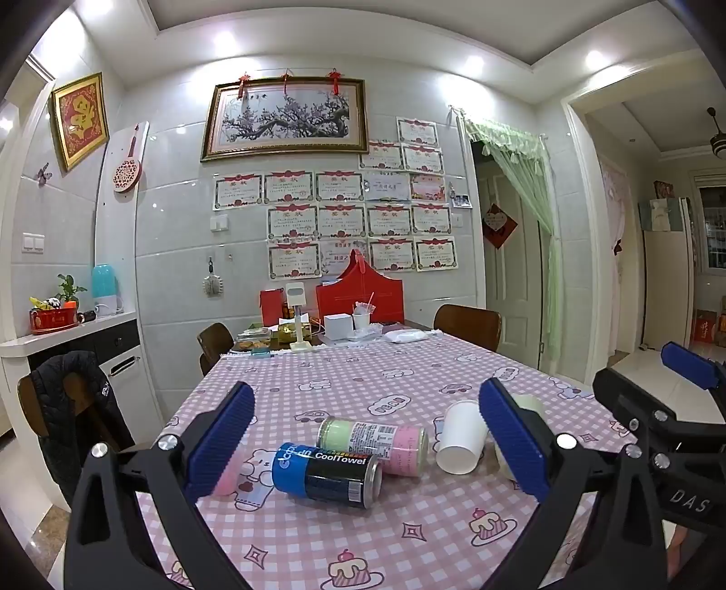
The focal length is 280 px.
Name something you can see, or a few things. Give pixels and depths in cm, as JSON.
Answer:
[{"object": "blue CoolTowel can", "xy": [327, 474], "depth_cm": 25.0}]

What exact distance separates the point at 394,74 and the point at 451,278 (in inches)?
57.94

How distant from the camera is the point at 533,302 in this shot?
6.950 feet

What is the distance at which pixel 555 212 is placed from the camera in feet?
6.049

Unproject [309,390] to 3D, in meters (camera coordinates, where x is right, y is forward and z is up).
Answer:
(-0.126, 0.606, -0.197)

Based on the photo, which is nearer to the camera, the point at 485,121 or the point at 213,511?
the point at 213,511

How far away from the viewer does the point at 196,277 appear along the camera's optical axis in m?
1.298

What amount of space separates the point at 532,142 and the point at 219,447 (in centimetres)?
258.7

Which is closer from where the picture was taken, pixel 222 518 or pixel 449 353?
pixel 222 518

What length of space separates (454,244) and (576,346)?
1422mm

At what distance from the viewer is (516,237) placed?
7.107ft

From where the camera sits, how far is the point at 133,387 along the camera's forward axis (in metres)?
1.053

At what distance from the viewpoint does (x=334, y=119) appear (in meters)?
1.376

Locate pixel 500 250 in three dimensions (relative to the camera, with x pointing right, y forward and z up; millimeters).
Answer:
(1234, 2320, 482)

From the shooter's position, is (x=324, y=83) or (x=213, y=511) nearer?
(x=213, y=511)

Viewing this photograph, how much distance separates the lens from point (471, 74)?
4.999 feet

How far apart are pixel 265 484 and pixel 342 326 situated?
0.822 metres

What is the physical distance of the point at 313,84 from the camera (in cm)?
131.5
